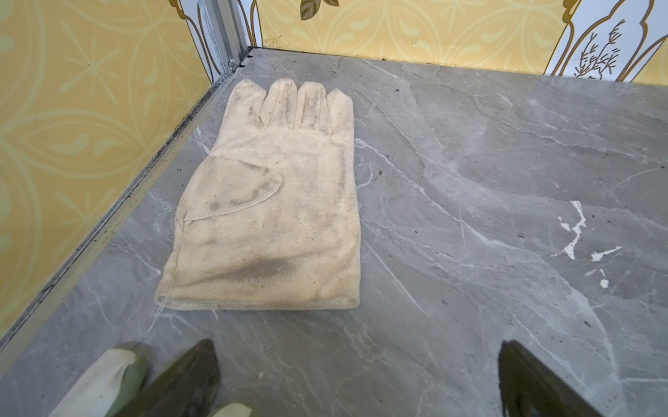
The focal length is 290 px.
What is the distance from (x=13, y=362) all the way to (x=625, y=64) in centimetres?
67.4

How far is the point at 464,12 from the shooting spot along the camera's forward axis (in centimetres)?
36.0

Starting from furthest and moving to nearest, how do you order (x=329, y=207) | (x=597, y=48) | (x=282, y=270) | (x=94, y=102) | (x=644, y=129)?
(x=597, y=48)
(x=644, y=129)
(x=94, y=102)
(x=329, y=207)
(x=282, y=270)

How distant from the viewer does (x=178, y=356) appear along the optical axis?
0.596ft

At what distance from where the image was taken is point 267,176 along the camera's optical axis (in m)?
0.251

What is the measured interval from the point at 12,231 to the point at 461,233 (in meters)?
0.328

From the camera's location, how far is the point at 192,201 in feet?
0.781

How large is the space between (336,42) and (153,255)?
361 mm

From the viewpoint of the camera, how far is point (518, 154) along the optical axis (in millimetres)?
270

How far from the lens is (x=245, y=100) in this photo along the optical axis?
0.318 m

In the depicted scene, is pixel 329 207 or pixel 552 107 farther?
pixel 552 107

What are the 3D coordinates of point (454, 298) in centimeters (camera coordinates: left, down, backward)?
(-8.1, 5.6, -19.0)

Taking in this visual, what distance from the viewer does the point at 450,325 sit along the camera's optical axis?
18.0cm

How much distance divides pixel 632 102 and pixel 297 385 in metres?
0.461

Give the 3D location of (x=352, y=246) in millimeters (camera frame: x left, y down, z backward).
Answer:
(-14, 25, -210)

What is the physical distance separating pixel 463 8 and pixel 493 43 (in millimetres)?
66

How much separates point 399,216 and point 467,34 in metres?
0.308

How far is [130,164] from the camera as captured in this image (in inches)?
11.88

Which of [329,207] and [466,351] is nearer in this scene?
[466,351]

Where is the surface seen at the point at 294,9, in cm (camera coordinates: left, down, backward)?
(5.6, -26.7, -40.3)

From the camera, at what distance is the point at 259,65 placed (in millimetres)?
386

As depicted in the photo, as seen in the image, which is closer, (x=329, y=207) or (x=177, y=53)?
(x=329, y=207)

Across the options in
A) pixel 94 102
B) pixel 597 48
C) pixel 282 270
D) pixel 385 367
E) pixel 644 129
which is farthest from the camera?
pixel 597 48
